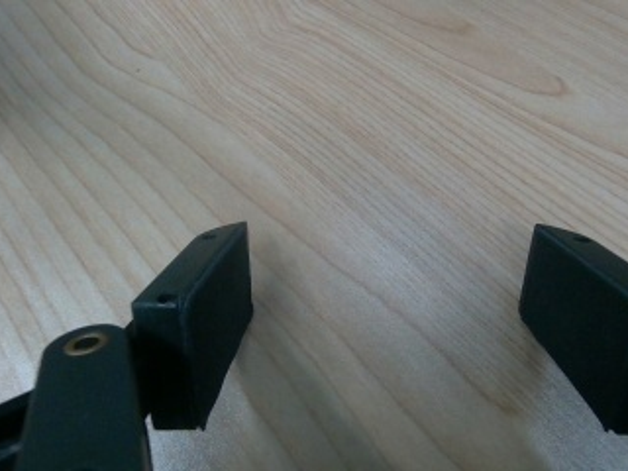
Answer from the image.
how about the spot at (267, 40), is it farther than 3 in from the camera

yes

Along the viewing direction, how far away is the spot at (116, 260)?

4.7 in

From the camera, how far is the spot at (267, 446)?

3.7 in

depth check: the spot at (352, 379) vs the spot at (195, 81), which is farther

the spot at (195, 81)

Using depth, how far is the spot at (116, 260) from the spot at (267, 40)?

3.8 in

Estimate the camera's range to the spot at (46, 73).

6.2 in

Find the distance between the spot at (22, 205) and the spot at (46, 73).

2.2 in

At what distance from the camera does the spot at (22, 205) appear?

5.1 in

